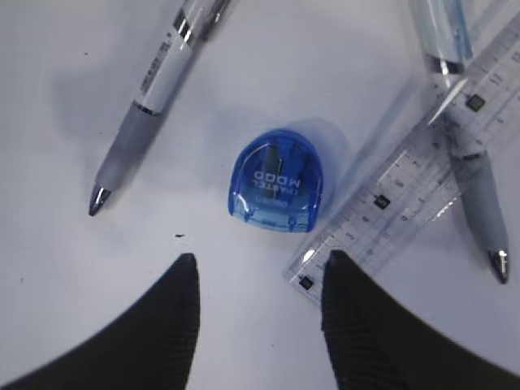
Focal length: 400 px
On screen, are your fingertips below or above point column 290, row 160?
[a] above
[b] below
b

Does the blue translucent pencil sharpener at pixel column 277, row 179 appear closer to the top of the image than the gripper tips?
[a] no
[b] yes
b

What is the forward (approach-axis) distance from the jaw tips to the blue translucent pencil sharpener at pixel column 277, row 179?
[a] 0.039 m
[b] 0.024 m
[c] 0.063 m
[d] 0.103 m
a

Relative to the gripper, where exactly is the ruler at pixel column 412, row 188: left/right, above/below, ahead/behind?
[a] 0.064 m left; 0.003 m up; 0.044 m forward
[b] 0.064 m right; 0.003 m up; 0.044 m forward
b

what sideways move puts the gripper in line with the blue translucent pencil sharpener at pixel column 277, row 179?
0.009 m right

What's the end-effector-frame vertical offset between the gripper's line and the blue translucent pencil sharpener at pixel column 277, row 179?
0.010 m up

